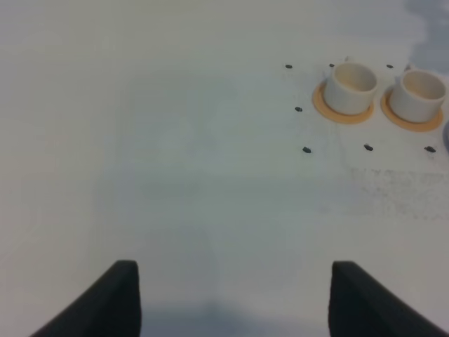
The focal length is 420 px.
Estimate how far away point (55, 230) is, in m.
0.345
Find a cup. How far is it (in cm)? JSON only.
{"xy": [351, 84], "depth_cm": 45.5}
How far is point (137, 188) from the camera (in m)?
0.376
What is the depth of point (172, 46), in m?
0.505
